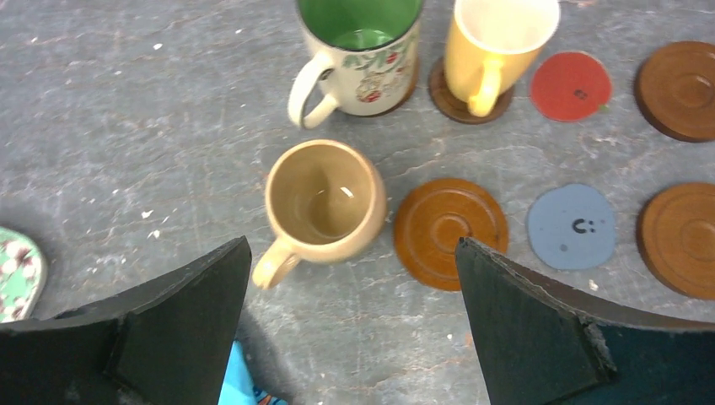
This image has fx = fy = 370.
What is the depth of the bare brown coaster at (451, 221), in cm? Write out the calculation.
Actual span ~ 11.0 cm
Opposite edges: (403, 266), (491, 195)
Span in pixels = sqrt((491 - 403)**2 + (266 - 195)**2) = 113 px
Distance from the camera = focal length * actual span / span in pixels = 370 * 11.0 / 113 = 36.0 cm
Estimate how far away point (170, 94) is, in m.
0.412
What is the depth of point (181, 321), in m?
0.091
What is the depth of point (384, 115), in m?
0.390
